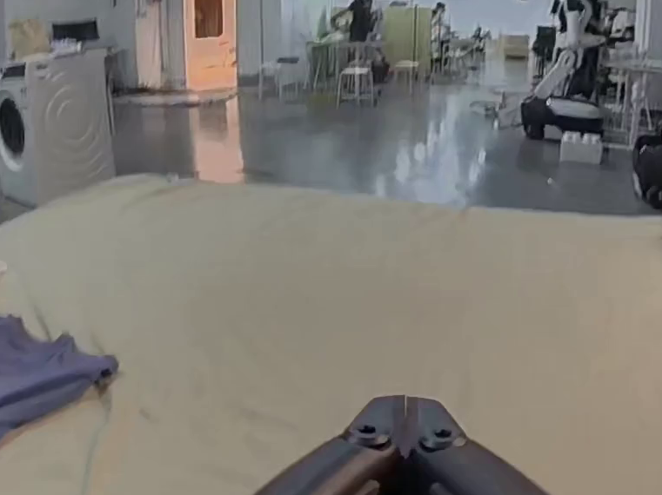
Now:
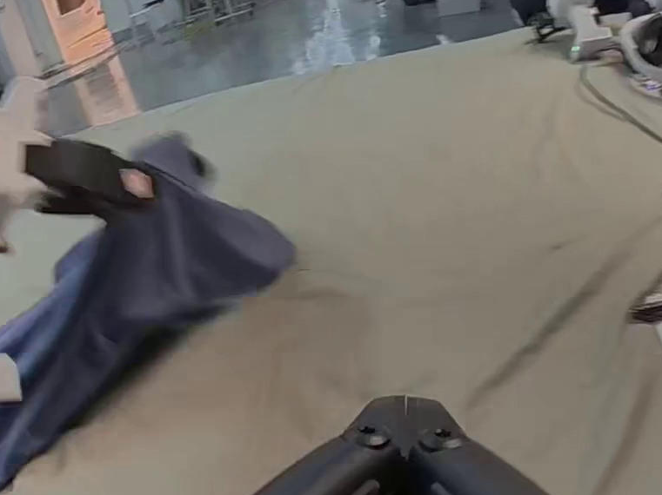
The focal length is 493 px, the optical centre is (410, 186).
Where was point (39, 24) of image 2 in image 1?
[174, 41]
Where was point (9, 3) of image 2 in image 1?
[152, 11]
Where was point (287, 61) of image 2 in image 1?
[397, 159]
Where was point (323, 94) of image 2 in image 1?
[452, 237]
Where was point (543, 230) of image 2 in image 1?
out of view
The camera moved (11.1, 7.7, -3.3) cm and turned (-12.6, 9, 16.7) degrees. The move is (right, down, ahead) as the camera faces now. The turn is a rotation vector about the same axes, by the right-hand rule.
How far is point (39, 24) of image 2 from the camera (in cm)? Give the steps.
Same point in image 1: (174, 41)
Lens distortion: too large to triangulate
Estimated depth ~ 567.8 cm
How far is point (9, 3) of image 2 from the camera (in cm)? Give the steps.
Same point in image 1: (152, 11)
Lens distortion: too large to triangulate
Estimated depth ~ 533.4 cm
